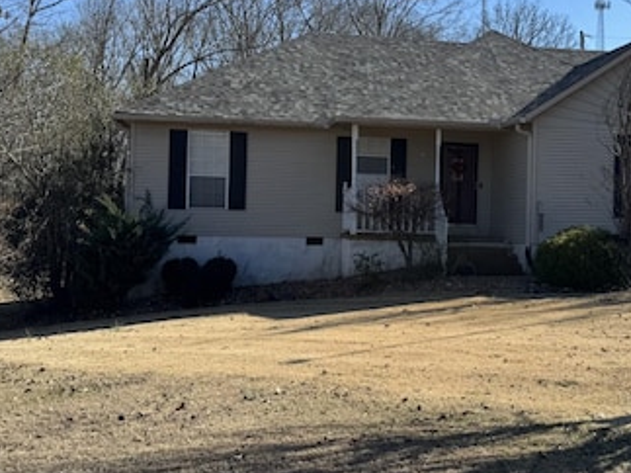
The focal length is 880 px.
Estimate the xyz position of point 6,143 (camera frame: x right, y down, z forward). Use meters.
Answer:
(-3.22, -0.99, 9.80)

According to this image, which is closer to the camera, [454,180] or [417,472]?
[417,472]

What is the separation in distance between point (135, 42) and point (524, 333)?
2881cm

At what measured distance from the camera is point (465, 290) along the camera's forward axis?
15.7 m

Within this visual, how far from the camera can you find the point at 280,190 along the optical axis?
61.5 ft

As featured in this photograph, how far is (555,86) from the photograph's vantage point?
18.1 m

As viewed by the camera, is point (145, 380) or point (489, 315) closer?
point (145, 380)

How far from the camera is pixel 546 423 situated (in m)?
6.31

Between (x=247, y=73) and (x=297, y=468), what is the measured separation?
15592 mm

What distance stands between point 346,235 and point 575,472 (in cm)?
1279

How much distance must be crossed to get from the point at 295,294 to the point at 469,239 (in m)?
4.27

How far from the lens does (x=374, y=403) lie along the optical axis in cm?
709

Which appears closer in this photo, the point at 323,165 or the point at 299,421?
the point at 299,421

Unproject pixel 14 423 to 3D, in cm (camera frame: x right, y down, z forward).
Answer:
(-216, 135, 685)

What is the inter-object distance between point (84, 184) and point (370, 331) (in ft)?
26.8

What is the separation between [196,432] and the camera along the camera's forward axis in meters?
6.29

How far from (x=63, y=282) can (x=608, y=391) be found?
12101mm

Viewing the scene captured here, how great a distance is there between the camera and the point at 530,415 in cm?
657

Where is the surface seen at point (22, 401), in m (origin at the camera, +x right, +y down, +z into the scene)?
(-2.36, 1.34, 7.68)

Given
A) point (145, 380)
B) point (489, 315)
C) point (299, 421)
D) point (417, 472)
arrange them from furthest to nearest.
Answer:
point (489, 315)
point (145, 380)
point (299, 421)
point (417, 472)

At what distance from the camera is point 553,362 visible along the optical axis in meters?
8.98

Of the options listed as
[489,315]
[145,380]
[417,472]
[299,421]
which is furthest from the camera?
[489,315]

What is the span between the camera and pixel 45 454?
584 centimetres
